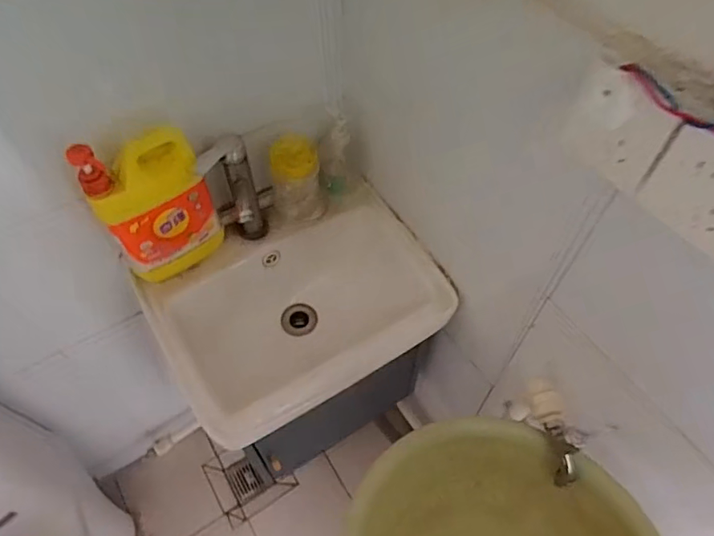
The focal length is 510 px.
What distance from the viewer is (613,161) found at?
440 mm

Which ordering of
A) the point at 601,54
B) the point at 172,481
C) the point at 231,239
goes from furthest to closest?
the point at 172,481 → the point at 231,239 → the point at 601,54

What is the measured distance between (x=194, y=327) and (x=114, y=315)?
0.43 metres

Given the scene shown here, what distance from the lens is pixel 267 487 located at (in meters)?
1.35

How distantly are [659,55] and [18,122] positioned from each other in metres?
1.06

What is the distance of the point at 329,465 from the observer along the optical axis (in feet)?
4.41

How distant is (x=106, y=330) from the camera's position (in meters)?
1.12

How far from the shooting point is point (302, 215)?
86.2 cm

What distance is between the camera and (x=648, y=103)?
38.2 centimetres

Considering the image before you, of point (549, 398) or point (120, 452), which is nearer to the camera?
point (549, 398)

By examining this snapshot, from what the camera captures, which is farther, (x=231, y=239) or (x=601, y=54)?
(x=231, y=239)

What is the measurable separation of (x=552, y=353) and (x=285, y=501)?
94.7 cm

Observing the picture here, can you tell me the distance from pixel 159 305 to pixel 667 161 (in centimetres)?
68.1

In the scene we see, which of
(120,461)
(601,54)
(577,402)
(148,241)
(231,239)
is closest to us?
(601,54)

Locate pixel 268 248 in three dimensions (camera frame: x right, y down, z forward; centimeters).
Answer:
(-15.4, -3.4, 88.5)

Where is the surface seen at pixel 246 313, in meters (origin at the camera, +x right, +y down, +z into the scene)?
(-0.189, 0.078, 0.873)

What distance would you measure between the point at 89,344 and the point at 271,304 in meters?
0.48

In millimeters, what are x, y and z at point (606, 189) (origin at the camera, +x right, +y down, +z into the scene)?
(228, -72, 466)

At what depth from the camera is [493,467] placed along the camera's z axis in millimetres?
699

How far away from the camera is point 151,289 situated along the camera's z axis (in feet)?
2.59

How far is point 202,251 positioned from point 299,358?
250 mm

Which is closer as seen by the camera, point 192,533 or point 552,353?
point 552,353

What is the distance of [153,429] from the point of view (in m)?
1.24
